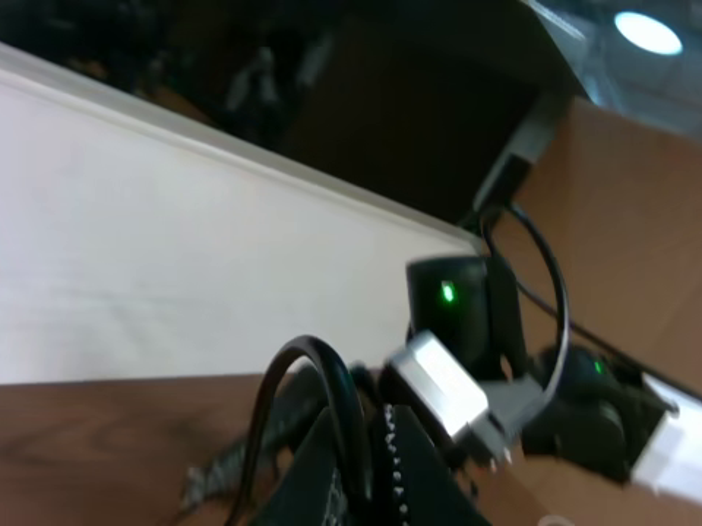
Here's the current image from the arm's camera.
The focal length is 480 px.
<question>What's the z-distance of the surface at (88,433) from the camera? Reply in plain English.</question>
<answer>The camera sees the surface at (88,433) at a depth of 58.9 cm.</answer>
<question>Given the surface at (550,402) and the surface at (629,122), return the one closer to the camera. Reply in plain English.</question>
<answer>Of the surface at (550,402) and the surface at (629,122), nearest the camera position is the surface at (550,402).</answer>
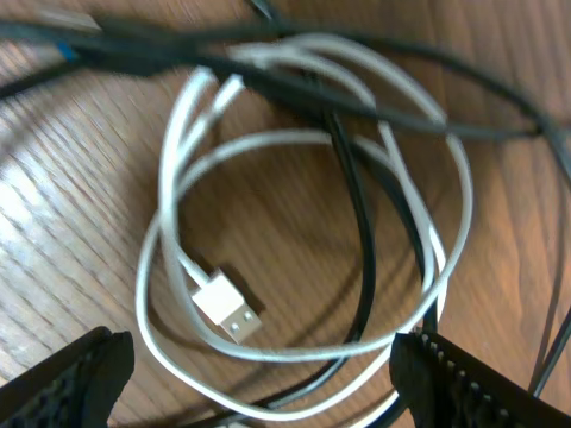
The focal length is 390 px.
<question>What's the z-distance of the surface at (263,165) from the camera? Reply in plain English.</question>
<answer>The camera sees the surface at (263,165) at a depth of 13.1 cm.</answer>
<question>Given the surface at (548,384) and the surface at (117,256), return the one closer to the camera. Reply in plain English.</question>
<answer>Of the surface at (548,384) and the surface at (117,256), nearest the camera position is the surface at (117,256).</answer>
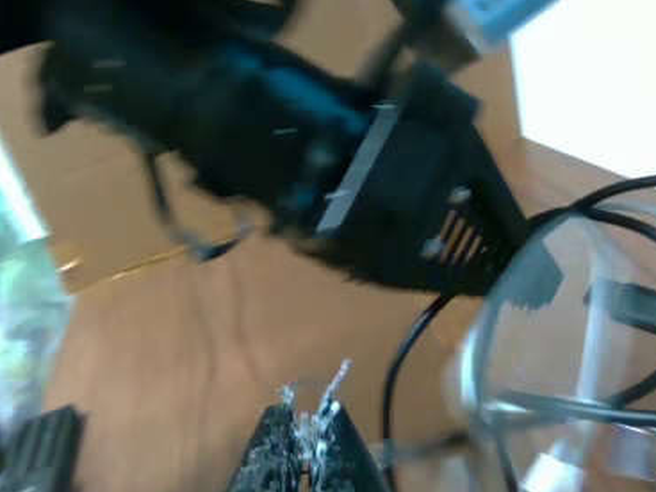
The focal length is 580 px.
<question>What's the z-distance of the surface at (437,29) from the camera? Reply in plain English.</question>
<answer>The camera sees the surface at (437,29) at a depth of 20.7 cm.</answer>
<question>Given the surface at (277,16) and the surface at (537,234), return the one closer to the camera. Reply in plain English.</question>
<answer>Of the surface at (277,16) and the surface at (537,234), nearest the camera position is the surface at (277,16).</answer>
